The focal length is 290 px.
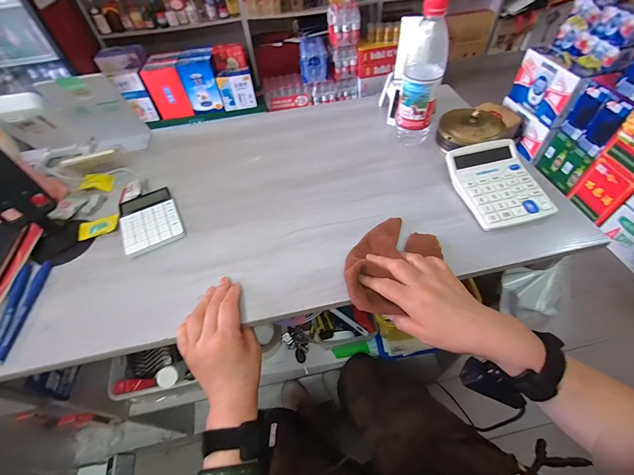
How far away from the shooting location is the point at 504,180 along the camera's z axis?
454mm

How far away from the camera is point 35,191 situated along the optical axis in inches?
16.92

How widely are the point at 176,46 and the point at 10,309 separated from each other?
2.260 meters

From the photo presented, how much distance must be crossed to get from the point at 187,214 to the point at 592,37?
2.114 m

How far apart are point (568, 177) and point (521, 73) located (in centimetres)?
70.0

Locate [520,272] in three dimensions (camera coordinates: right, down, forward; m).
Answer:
(0.369, 0.064, 0.527)

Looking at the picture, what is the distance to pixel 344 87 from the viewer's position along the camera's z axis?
2.319m

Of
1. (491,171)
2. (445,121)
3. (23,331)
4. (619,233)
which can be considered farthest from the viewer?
(619,233)

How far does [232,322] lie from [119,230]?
26.7cm

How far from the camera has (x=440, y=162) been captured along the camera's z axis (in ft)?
1.737

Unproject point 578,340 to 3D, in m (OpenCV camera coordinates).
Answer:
(1.334, 0.525, 1.475)

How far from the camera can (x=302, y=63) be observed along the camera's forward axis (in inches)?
83.76

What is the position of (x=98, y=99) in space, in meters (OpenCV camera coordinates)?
(-0.395, -0.250, 0.544)

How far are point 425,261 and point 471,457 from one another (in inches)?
13.14

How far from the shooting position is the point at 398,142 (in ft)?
1.877

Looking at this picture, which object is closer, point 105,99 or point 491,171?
point 491,171

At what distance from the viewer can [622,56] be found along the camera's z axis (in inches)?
54.63

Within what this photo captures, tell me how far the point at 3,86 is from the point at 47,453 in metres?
1.976

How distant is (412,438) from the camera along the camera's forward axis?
1.594 feet

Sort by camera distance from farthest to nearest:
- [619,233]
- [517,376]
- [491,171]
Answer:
[619,233] > [491,171] > [517,376]

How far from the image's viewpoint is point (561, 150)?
1589 millimetres

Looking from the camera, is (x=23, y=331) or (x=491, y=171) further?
(x=491, y=171)

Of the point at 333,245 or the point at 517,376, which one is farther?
the point at 333,245
